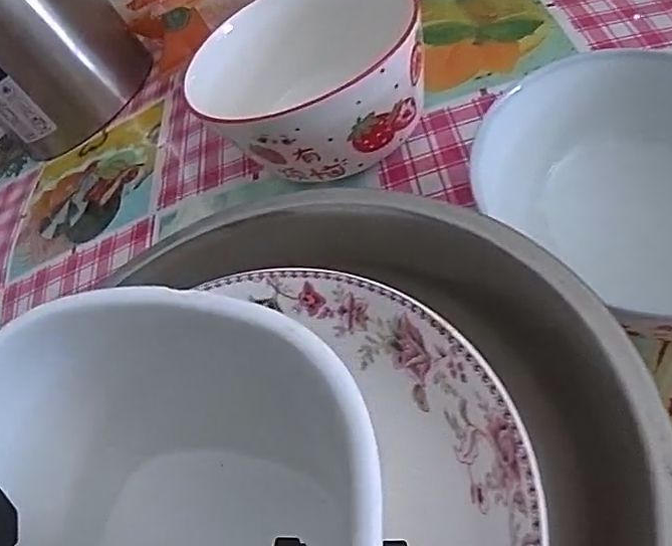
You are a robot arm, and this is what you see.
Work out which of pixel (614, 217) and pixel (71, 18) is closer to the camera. That would be pixel (614, 217).
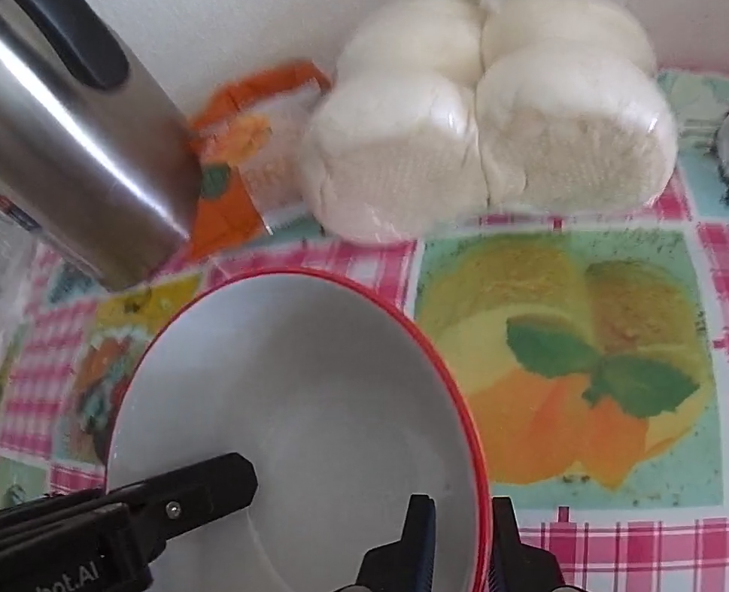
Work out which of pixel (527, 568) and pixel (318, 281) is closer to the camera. That would be pixel (527, 568).
